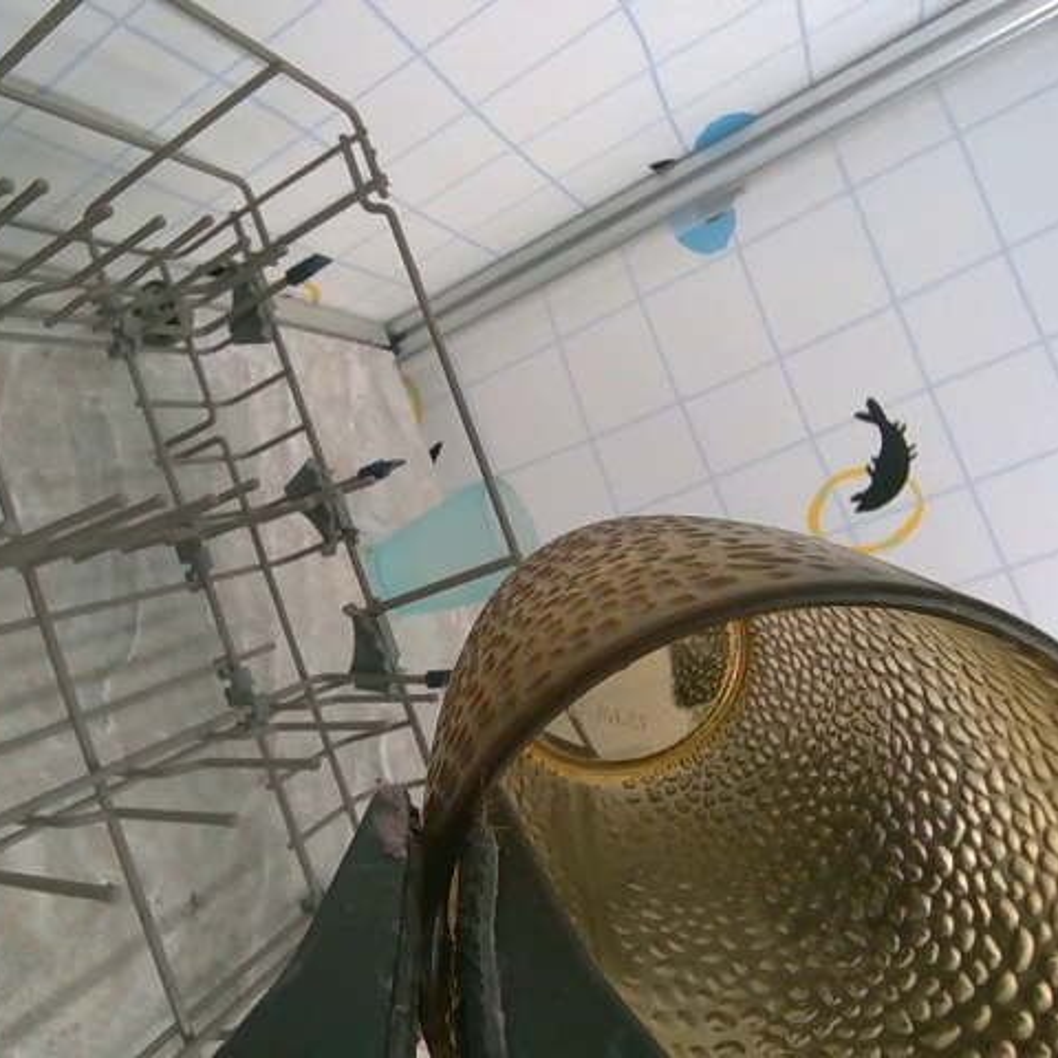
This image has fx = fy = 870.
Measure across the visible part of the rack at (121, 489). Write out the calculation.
Physical span ≈ 38.0 cm
Edge pixels: (121, 124), (121, 981)
Apparent span = 981 - 124 = 857 px
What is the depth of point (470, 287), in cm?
75.7
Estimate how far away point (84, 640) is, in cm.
37.2
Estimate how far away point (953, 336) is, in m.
0.619
